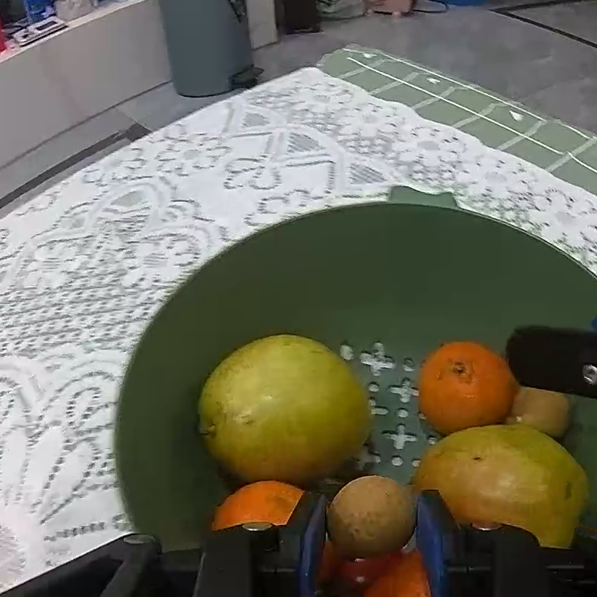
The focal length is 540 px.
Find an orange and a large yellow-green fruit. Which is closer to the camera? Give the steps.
Orange: at (465, 387), depth ≈ 23.3 cm
Large yellow-green fruit: at (283, 409), depth ≈ 20.0 cm
Compare the depths: 20.0 < 23.3
Closer to the camera: large yellow-green fruit
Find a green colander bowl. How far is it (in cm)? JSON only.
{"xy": [302, 268], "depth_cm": 24.2}
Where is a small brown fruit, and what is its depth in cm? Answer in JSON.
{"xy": [371, 516], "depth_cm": 14.6}
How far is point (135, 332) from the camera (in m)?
0.300
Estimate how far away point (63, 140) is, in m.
1.282
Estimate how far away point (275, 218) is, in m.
0.361
